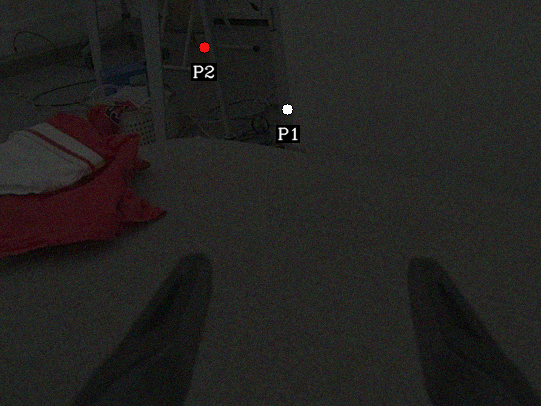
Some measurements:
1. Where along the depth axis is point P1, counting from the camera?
It's 33.4 inches away.
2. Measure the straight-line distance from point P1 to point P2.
Looks like 89.9 inches.
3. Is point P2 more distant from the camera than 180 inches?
no
